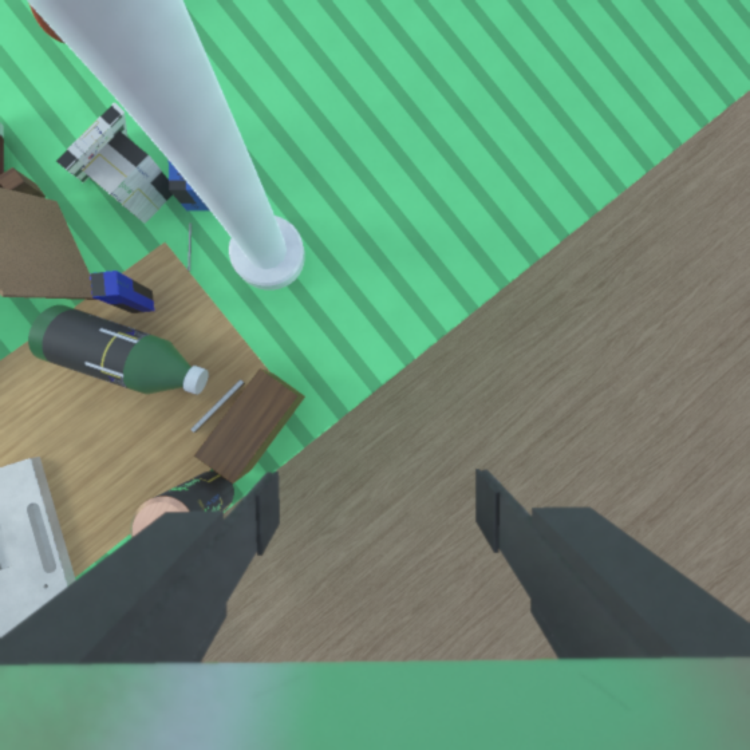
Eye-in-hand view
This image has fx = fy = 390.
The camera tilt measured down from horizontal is 85 degrees.
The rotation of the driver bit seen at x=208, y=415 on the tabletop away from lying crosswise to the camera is 46 degrees.
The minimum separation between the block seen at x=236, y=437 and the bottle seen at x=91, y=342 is 4.9 cm.
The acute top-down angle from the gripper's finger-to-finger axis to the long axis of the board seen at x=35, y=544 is 72 degrees.
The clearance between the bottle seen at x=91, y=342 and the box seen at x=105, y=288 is 1.7 cm.
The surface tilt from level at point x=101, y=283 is 0 degrees.
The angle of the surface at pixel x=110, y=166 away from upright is 90 degrees.
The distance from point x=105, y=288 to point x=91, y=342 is 5.8 cm.
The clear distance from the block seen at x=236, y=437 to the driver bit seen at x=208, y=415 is 1.9 cm.
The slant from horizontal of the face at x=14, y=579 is 0 degrees.
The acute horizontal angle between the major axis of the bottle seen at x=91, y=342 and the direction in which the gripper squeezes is 19 degrees.
